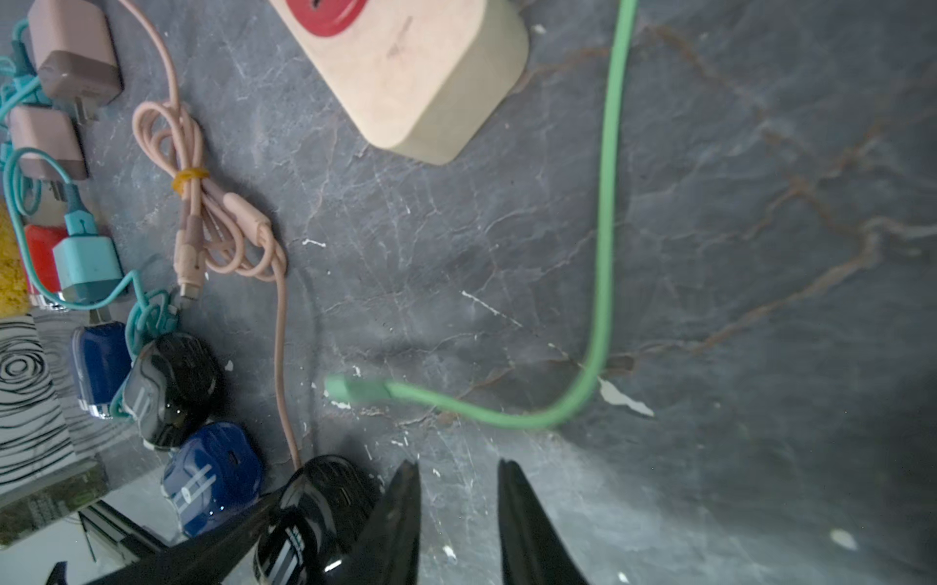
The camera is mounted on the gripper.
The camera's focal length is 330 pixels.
claw tip to the teal charger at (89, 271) distance = 32 centimeters
